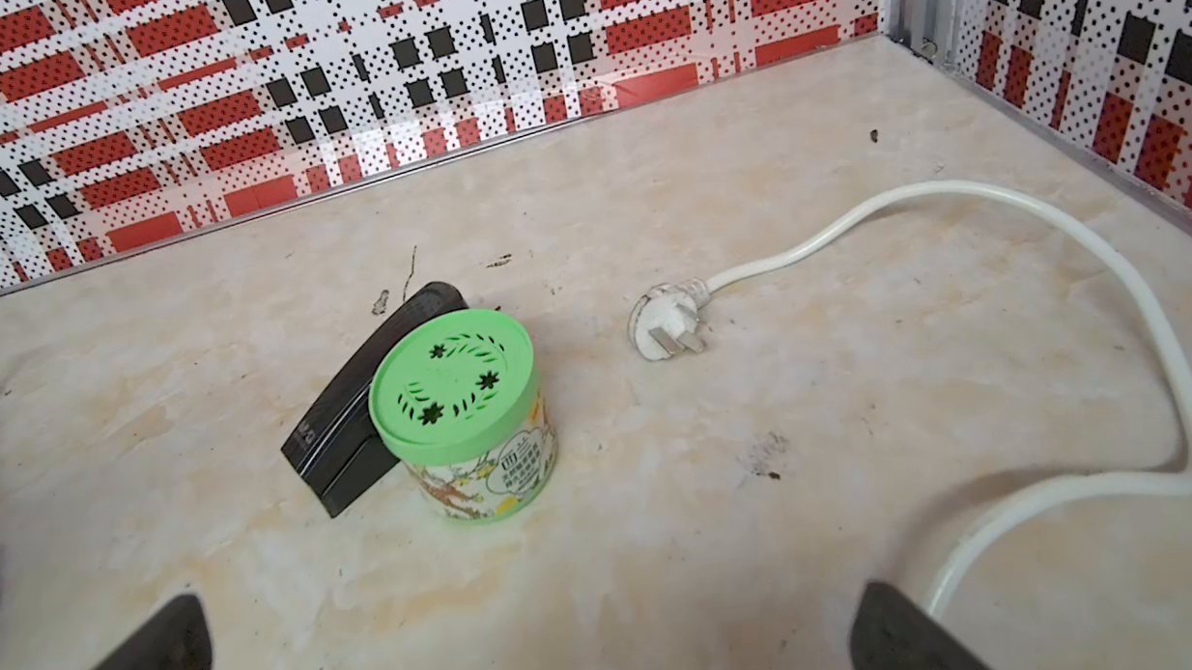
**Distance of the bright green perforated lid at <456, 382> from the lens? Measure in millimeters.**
253 millimeters

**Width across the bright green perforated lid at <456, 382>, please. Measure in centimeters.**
6.5 centimeters

